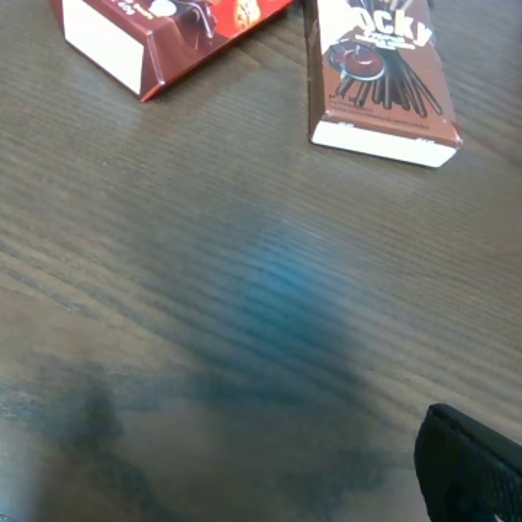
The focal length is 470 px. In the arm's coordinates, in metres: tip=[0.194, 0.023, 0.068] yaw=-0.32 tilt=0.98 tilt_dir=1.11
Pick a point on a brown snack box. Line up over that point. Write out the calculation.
Brown snack box: pixel (383, 115)
Going straight down, the gripper lands at: (147, 468)
Offset right in the image ≈ 0.108 m
Offset up in the image ≈ 0.164 m
Image right, in the arm's axes = (cos(yaw), sin(yaw)) = (cos(-0.32), sin(-0.32)) = (0.949, -0.315)
Image up, in the arm's axes = (-sin(yaw), cos(yaw)) = (0.315, 0.949)
Move = offset right · image right + offset up · image up = 0.108 · (0.949, -0.315) + 0.164 · (0.315, 0.949) = (0.154, 0.122) m
Target = tip + move = (0.194, 0.023) + (0.154, 0.122) = (0.348, 0.145) m
Length of the move = √(0.154² + 0.122²) = 0.196 m
Lined up before moving (within 0.02 m)? 0.196 ≥ 0.02, so no
